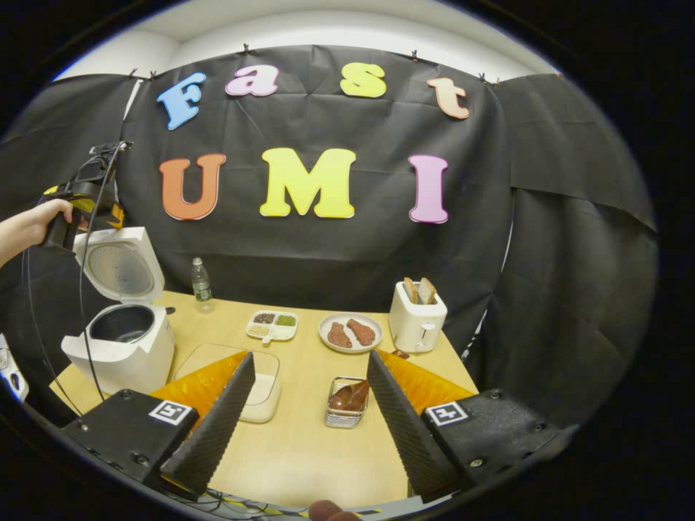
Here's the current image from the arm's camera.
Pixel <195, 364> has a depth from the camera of 18.0 inches.
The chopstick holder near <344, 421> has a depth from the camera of 13.6 inches.
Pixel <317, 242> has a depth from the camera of 34.8 inches.
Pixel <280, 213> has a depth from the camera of 33.3 inches.
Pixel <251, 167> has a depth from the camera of 30.4 inches.
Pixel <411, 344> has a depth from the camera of 23.9 inches.
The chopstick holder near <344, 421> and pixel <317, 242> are 27.5 inches apart.
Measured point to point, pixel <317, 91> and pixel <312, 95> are 1.4 inches apart.
